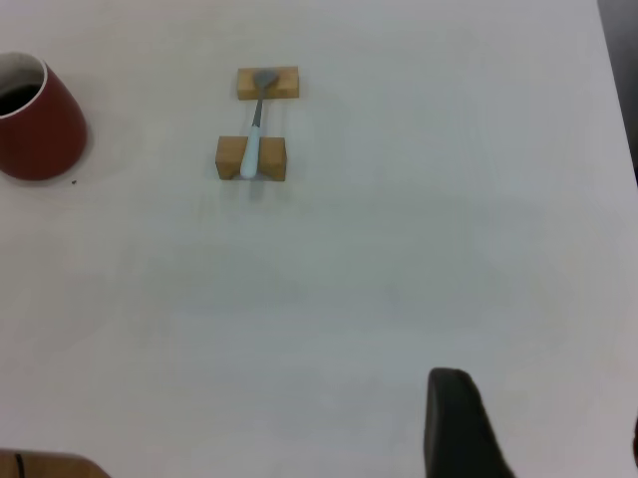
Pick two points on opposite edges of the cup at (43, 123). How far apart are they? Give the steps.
Real span ≈ 10.8 cm
Opposite edges: (43, 62), (43, 179)
Span in pixels = 179 − 62 = 117 px
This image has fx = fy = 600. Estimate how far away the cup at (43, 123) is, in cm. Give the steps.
Depth = focal length × real span / span in pixels = 600 × 10.8 / 117 = 55.4 cm
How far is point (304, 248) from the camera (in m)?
0.54
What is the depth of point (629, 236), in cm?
53.3
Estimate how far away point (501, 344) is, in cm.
48.8
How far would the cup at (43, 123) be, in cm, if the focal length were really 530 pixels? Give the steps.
Depth = focal length × real span / span in pixels = 530 × 10.8 / 117 = 48.9 cm
